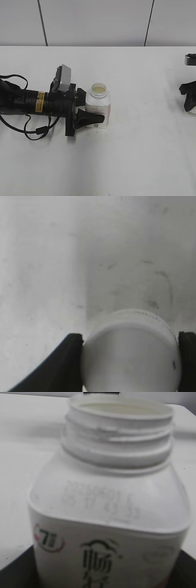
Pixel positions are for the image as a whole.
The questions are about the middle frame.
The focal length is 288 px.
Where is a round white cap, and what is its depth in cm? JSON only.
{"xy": [131, 362], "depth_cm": 10.8}
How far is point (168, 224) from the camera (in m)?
0.120
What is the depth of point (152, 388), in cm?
10.9
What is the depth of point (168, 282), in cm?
12.8
